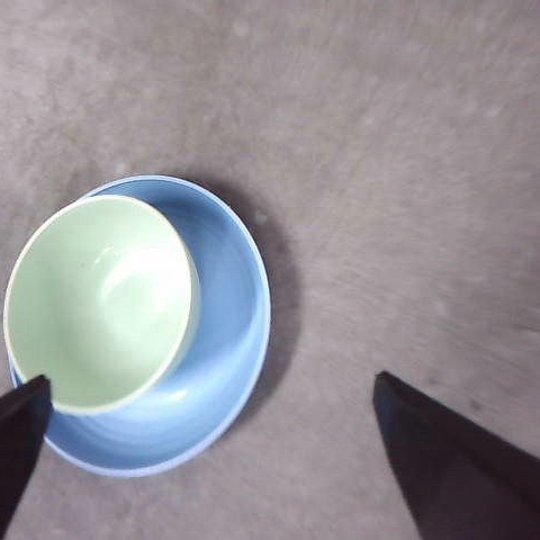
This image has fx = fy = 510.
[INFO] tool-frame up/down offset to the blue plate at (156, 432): down by 15 centimetres
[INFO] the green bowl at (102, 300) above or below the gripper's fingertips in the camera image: above
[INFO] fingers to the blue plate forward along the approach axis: 17 centimetres
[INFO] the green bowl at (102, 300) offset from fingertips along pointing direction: 23 centimetres
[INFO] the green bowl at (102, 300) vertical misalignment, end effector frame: down by 8 centimetres
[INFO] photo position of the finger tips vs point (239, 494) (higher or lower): higher
